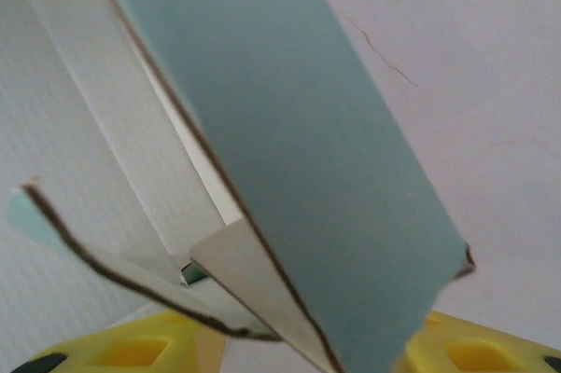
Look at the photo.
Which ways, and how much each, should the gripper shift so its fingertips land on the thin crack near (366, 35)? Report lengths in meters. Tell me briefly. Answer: Move 0.039 m right, 0.054 m up and 0.172 m forward.
